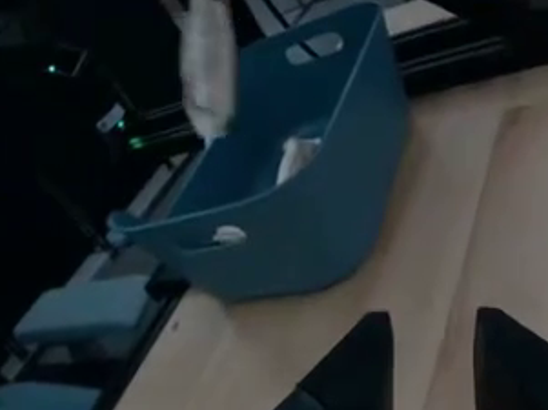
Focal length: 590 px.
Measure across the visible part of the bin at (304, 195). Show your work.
Physical size ≈ 18.5 cm
Edge pixels: (201, 286), (390, 46)
Size in the image = √((390 - 201)² + (286 - 46)²) = 305 px
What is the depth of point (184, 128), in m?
0.587
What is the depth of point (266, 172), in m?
0.452
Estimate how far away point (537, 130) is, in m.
0.348
